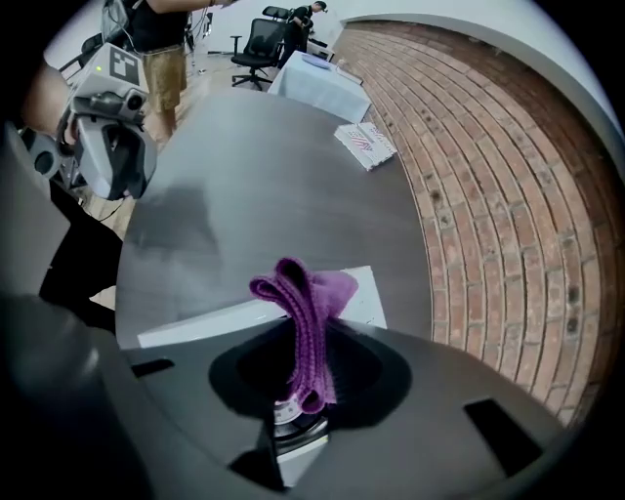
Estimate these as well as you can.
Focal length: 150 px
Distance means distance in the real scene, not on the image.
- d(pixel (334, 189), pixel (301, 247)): 177 millimeters.
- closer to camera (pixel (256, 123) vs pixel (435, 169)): Pixel (256, 123).
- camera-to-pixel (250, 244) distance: 243 millimeters.
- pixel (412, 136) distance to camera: 495 millimeters.
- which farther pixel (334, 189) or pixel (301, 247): Pixel (334, 189).
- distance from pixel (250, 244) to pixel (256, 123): 341 millimeters.
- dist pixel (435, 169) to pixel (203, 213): 728 millimeters.
